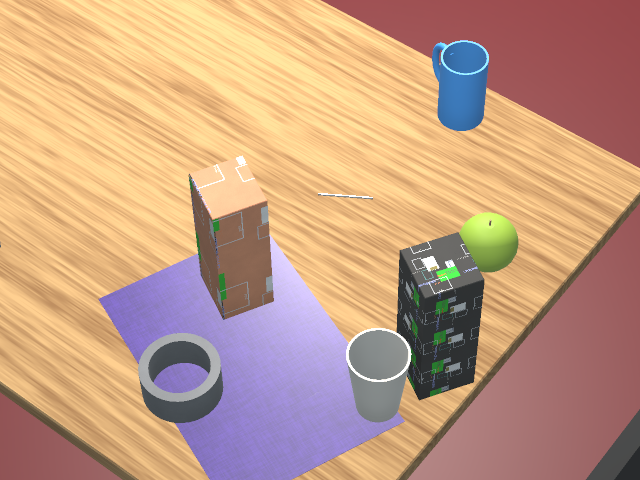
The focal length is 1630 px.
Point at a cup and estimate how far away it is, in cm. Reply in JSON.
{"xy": [378, 363], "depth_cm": 197.3}
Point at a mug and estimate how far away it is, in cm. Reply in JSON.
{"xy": [461, 83], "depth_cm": 219.3}
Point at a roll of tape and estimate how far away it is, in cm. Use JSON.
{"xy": [176, 354], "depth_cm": 201.7}
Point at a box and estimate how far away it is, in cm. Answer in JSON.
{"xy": [232, 236], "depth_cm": 195.2}
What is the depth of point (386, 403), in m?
1.934
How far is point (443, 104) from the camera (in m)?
2.245
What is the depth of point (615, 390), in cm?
285.8
